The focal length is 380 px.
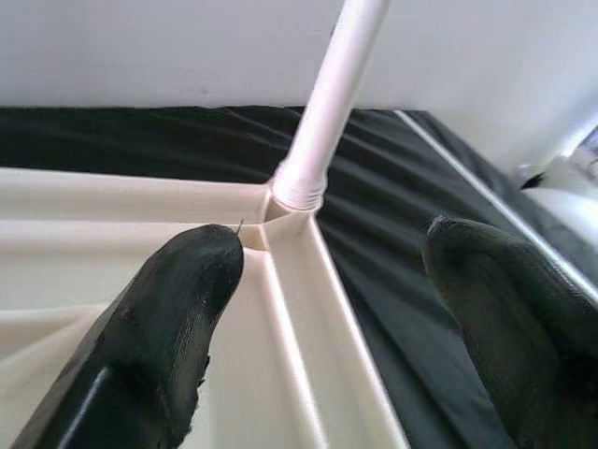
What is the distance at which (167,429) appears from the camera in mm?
64

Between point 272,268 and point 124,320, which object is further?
point 272,268

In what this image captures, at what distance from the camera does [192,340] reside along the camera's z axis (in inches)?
2.72

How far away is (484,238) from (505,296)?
0.015 m

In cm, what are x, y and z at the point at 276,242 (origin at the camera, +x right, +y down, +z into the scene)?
(-2.7, 1.7, 39.3)

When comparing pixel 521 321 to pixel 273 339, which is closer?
pixel 521 321

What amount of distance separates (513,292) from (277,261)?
1.063ft

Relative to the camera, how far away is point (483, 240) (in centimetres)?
7.8

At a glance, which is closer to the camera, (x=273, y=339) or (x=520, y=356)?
(x=520, y=356)

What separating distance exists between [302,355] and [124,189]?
225mm

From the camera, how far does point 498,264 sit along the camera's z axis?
71 millimetres

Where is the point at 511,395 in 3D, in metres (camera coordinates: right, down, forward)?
(0.038, 0.031, 0.070)

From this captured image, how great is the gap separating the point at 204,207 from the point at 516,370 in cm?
35.8

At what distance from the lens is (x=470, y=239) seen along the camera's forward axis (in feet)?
0.264

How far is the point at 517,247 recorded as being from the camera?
0.073 meters

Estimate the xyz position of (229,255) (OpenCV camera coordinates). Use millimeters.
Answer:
(-17, 7, 87)

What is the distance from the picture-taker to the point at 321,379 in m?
0.310

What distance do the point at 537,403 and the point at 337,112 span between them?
11.51 inches

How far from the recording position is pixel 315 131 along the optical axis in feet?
1.114

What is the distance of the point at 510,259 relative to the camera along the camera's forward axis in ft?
0.231

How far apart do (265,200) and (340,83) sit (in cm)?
14.6
